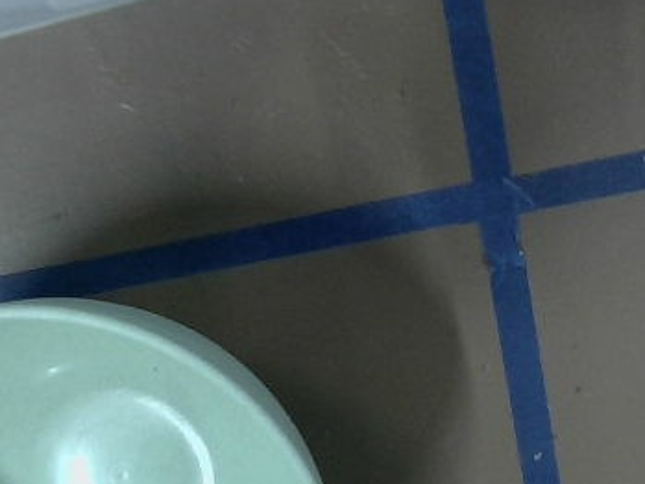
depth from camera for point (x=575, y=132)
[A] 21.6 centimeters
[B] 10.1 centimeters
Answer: A
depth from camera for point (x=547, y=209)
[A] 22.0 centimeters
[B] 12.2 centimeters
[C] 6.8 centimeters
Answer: A
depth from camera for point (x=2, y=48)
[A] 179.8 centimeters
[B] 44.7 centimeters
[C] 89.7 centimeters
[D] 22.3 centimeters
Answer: D
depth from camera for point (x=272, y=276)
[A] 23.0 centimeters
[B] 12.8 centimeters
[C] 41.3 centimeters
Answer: A
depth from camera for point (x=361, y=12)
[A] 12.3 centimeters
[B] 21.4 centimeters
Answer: B
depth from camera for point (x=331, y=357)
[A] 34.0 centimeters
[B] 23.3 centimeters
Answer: B
